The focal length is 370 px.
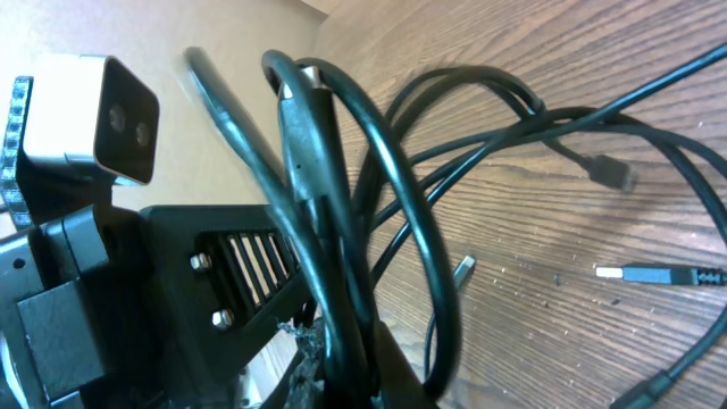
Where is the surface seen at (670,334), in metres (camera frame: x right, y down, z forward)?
(0.147, 0.063, 0.173)

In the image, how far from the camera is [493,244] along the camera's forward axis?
0.279 metres

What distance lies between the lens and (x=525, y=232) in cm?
25.7

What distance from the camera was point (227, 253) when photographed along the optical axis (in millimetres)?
132

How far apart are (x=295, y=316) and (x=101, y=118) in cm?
9.8

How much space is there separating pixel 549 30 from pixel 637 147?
125 millimetres

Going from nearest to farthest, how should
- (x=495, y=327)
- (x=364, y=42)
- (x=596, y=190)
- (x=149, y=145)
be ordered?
(x=149, y=145), (x=596, y=190), (x=495, y=327), (x=364, y=42)

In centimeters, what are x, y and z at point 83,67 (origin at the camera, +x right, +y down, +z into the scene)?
(-9.7, -4.7, 12.8)

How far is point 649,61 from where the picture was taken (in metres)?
0.210

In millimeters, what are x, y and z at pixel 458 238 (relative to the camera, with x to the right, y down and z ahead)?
(83, 30, 313)

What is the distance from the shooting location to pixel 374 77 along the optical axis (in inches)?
21.52

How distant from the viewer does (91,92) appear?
12.7 cm

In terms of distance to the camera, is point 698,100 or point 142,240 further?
point 698,100

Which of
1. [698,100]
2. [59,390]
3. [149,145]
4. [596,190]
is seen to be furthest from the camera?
[596,190]

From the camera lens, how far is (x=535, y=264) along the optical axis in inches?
9.60

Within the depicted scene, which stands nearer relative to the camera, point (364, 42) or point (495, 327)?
point (495, 327)

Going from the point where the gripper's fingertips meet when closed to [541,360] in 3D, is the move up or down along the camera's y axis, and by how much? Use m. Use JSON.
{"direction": "down", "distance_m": 0.063}

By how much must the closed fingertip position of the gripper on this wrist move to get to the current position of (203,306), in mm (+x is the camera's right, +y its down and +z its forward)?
(-52, 0, 28)

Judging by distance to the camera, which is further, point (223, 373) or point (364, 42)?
point (364, 42)

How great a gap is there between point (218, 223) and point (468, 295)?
8.62 inches

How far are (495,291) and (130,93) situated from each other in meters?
0.250

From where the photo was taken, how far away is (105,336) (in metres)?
0.097

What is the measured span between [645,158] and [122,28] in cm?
90.7

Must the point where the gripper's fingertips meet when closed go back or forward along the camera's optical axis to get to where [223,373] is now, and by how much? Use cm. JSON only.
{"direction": "forward", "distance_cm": 2.4}

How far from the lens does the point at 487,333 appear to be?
0.870 ft

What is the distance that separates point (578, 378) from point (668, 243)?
8.7 cm

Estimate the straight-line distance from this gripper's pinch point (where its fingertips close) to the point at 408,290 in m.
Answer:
0.271
